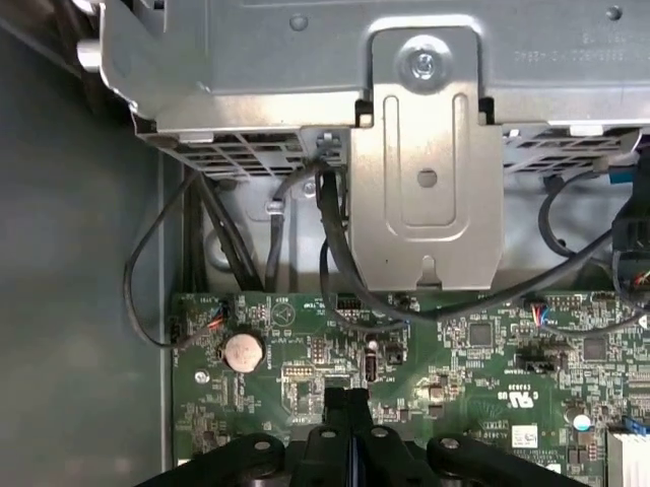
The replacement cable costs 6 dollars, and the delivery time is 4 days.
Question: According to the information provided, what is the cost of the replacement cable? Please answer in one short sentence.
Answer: The replacement cable costs 6 dollars.

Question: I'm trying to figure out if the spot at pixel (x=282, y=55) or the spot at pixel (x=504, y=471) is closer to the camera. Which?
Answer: The spot at pixel (x=504, y=471)

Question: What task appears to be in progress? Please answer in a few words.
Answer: Robotic work on computer hardware

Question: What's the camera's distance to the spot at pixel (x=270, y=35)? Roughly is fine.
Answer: Roughly 13 cm

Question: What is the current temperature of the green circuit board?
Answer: The temperature of the green circuit board cannot be determined from the photo.

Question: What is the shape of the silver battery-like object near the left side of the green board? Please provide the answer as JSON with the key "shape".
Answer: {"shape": "round"}

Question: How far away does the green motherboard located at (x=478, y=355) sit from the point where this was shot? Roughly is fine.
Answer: Roughly 21 cm

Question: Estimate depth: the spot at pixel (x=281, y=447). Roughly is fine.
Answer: Roughly 11 cm

